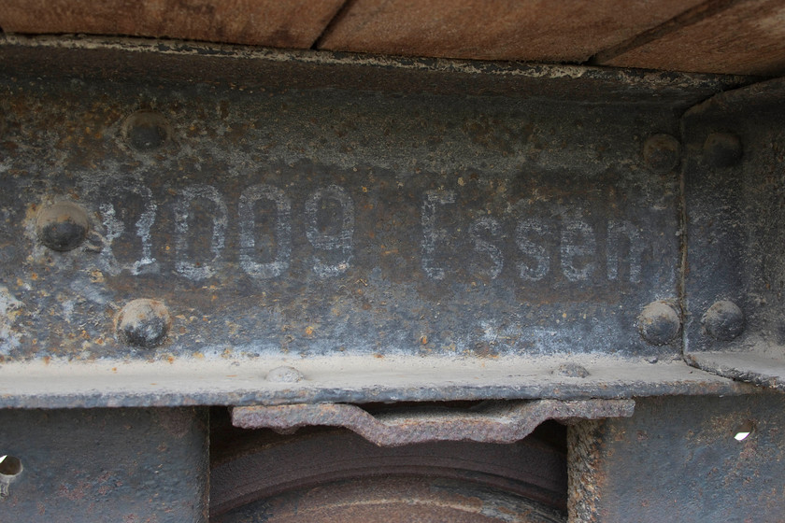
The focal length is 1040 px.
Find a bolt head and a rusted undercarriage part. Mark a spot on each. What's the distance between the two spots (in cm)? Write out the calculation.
Bolt head: pixel (143, 323), depth ≈ 66.6 cm
Rusted undercarriage part: pixel (434, 419), depth ≈ 66.5 cm
Gap in the image plane ≈ 19.7 cm
Depth gap = 66.6 - 66.5 = 0.1 cm
Total distance = sqrt(gap in the image plane^2 + depth gap^2) = sqrt(19.7^2 + 0.1^2) = 19.7 cm
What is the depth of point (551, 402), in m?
0.67
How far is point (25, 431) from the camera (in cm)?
65.1
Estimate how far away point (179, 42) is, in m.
0.61
